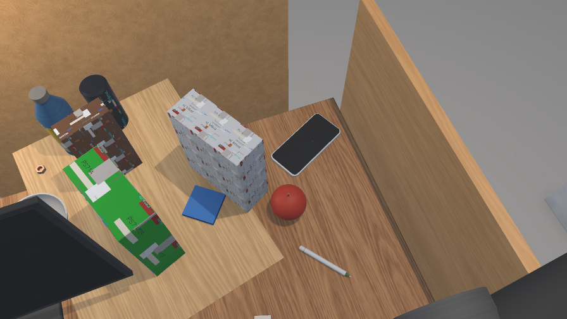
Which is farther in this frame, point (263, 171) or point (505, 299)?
point (263, 171)

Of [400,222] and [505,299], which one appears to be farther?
[400,222]

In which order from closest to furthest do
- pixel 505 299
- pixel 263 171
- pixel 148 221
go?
pixel 505 299 < pixel 148 221 < pixel 263 171

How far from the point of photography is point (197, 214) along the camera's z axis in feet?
2.79

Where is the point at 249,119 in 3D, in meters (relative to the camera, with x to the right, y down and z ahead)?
(-0.119, -0.139, 1.544)

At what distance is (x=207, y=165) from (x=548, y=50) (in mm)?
1820

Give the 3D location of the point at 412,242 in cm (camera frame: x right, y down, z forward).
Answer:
(25.5, 16.4, 87.7)

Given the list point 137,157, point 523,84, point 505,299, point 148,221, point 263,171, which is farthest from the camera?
point 523,84

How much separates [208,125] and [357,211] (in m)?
0.34

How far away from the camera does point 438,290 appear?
0.83 m

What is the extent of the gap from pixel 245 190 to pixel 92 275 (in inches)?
10.73

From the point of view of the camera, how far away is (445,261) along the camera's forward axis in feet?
2.50

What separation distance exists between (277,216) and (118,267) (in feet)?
0.94

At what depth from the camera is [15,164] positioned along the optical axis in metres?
1.32

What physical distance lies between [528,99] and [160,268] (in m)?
1.69

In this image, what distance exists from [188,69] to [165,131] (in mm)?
338

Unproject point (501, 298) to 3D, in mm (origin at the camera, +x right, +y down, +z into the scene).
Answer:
(191, 122, 390)

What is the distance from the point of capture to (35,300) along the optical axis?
0.67m

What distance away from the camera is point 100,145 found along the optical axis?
790 mm

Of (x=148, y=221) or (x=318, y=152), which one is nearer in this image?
(x=148, y=221)

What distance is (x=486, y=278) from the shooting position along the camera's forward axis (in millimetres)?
643

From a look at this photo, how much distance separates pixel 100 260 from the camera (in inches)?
24.91

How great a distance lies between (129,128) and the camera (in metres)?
0.95
